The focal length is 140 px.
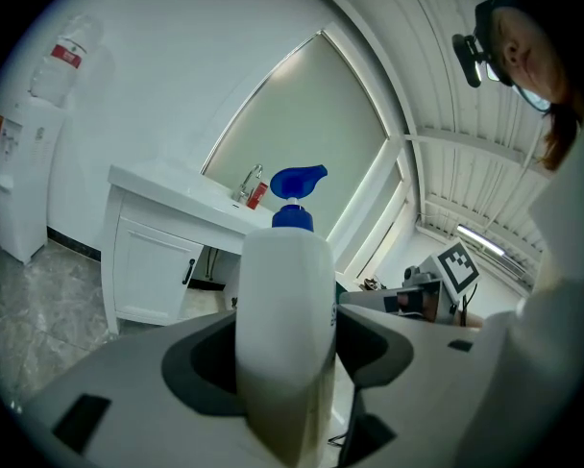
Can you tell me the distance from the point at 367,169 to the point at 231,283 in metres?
2.18

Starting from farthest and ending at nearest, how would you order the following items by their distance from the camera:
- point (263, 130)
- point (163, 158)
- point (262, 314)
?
point (263, 130), point (163, 158), point (262, 314)

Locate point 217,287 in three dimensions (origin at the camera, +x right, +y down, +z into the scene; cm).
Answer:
(-60.7, 44.0, 106.5)

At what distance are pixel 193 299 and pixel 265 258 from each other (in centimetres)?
90.0

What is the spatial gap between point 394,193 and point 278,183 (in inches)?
135.20

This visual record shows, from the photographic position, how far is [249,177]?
0.85 m

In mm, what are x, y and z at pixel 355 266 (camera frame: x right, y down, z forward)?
(1320, 674, 2817)

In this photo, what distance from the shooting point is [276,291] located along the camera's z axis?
0.262 feet

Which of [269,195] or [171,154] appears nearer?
[171,154]

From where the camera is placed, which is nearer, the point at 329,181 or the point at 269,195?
the point at 269,195

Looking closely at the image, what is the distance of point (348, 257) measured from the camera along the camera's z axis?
8.492 ft

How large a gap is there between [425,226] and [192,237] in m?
5.94

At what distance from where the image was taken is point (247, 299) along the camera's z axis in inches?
3.26

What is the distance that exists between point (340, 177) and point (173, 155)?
162.7cm

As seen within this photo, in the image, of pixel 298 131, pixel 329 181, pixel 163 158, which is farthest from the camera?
pixel 329 181

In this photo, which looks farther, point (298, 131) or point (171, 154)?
point (298, 131)

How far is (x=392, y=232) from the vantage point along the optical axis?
3.23 meters

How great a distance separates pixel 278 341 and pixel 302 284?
36mm

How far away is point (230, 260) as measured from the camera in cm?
107.4

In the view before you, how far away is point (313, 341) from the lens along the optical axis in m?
0.07

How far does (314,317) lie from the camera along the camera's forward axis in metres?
0.08

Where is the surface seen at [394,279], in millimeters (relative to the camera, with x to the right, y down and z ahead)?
(3307, 1454, 4016)

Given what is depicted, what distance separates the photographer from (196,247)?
45.4 centimetres
